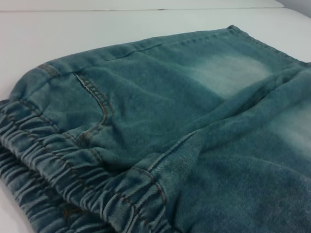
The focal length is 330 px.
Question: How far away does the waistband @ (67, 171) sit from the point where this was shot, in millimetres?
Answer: It's 229 mm away.

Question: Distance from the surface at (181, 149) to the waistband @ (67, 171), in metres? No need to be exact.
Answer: About 0.10 m.

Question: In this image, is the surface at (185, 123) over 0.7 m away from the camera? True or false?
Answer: false

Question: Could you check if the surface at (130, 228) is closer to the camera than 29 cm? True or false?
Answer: true

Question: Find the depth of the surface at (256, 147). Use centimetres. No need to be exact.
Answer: It's 33 cm away.

